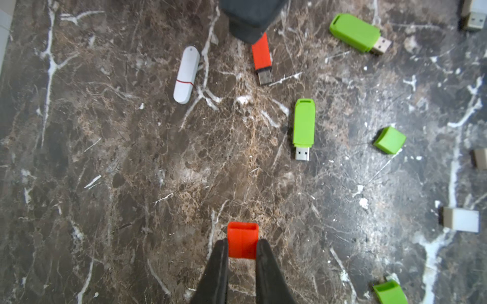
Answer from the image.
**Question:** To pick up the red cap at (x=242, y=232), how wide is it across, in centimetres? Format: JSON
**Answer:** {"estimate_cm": 1.6}

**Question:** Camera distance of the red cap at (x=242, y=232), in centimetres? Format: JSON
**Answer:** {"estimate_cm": 9.1}

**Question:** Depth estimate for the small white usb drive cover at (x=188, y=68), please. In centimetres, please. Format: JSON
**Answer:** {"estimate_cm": 18.7}

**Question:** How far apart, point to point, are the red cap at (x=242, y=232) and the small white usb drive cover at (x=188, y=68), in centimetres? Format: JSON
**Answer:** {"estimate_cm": 16.9}

